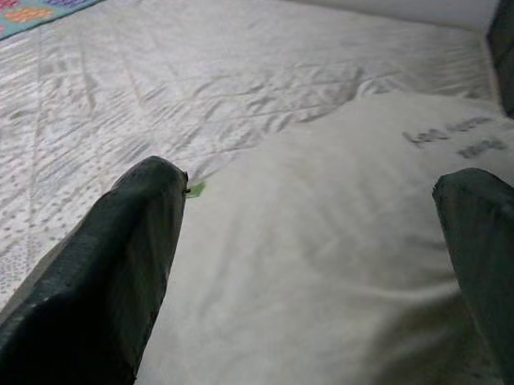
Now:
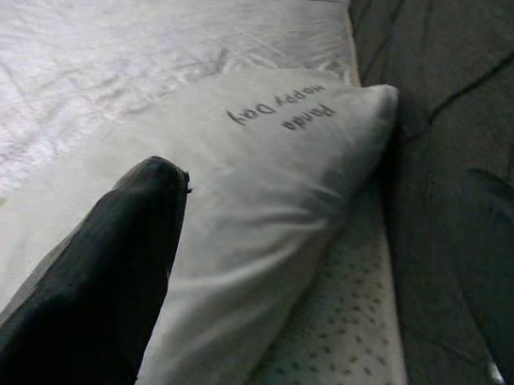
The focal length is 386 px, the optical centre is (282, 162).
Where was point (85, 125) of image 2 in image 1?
[238, 127]
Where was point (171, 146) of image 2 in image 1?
[358, 160]
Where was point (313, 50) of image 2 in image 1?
[451, 78]
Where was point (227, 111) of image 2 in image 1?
[403, 133]
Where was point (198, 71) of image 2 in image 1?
[337, 88]
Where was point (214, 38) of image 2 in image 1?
[351, 58]
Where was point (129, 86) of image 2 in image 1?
[274, 95]
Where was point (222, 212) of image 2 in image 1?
[410, 230]
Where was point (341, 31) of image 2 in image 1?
[480, 61]
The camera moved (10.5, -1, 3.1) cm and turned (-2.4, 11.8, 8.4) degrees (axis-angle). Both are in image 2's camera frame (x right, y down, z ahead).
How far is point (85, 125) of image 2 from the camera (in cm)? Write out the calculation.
Match in image 1: (238, 127)
Lens distortion: small
With the camera's turn undone = (238, 127) rotated by (2.4, -11.8, -8.4) degrees = (148, 122)
Parallax in x = 148 - 85 = 63 px
Pixels from centre = 148 - 282 = -134 px
Depth = (focal length * move right - pixels from centre * move ahead) / parallax = (386 * 10.5 - (-134) * 3.1) / 63 = (4053 - (-415.4)) / 63 = 4468.4 / 63 = 70.9 cm
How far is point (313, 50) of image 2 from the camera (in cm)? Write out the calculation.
Match in image 1: (451, 78)
Lens distortion: small
With the camera's turn undone = (451, 78) rotated by (2.4, -11.8, -8.4) degrees = (350, 50)
Parallax in x = 350 - 313 = 37 px
Pixels from centre = 350 - 282 = 68 px
Depth = (focal length * move right - pixels from centre * move ahead) / parallax = (386 * 10.5 - 68 * 3.1) / 37 = (4053 - 210.8) / 37 = 3842.2 / 37 = 103.8 cm
